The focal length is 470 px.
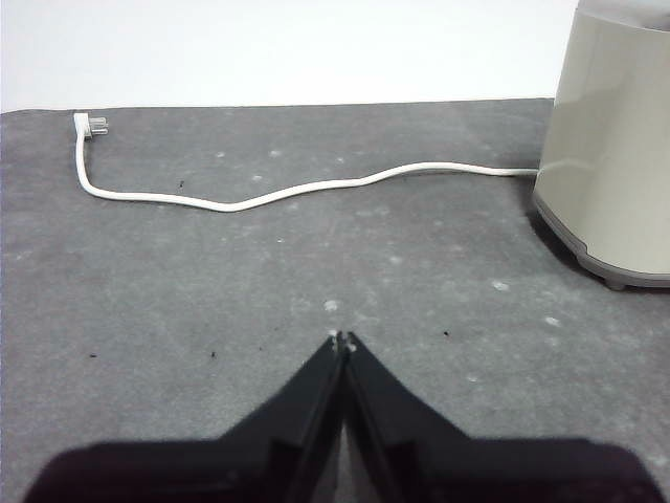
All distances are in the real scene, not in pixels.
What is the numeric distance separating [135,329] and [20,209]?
9.27 inches

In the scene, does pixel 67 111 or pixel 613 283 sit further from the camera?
pixel 67 111

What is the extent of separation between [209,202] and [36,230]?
0.148 m

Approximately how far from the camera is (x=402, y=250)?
385mm

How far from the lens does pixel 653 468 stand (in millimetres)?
227

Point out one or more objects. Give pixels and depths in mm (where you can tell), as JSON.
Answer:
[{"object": "white power cord", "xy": [284, 191]}, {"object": "toaster", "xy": [613, 148], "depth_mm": 304}]

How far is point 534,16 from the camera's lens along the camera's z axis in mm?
707

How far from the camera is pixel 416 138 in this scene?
1.988 feet

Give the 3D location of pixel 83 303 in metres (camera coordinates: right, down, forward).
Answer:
(-0.180, 0.036, 0.332)

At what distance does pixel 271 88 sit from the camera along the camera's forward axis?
0.721 metres

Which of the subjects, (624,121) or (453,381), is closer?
(453,381)

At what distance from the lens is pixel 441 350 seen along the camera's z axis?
0.293 meters

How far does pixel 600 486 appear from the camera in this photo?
2.07 inches

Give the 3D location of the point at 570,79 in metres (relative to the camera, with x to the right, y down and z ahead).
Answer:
(0.166, -0.126, 0.349)

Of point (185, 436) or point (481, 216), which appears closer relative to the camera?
point (185, 436)

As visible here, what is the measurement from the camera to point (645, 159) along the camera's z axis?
0.288 m

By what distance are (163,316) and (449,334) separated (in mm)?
189

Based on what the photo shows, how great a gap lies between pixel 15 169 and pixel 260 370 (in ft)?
1.400
